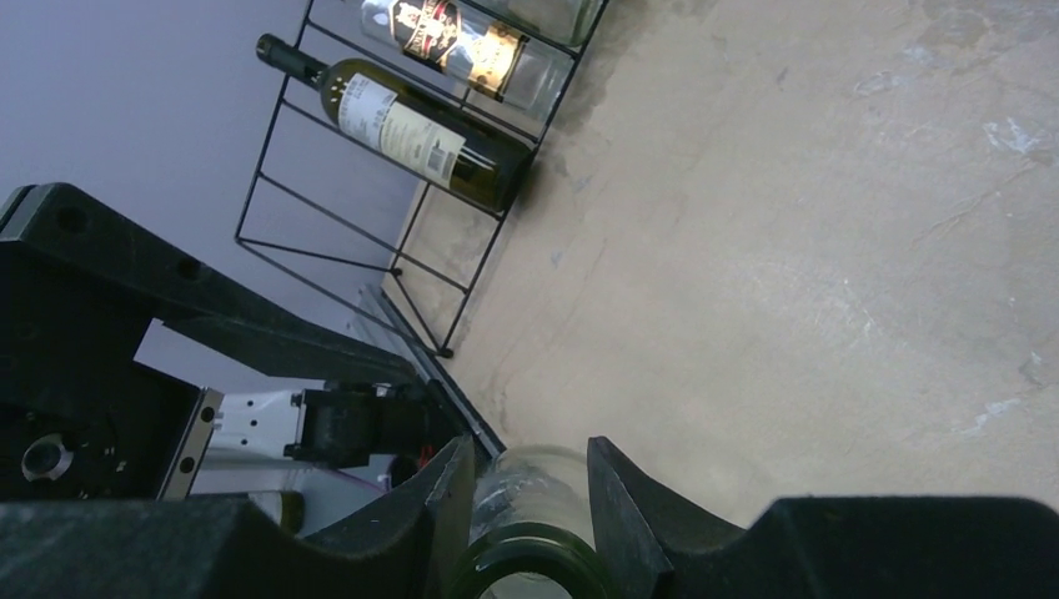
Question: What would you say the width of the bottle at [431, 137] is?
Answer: 7.3 cm

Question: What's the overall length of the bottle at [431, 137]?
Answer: 29.6 cm

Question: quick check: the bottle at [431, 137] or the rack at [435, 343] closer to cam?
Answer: the bottle

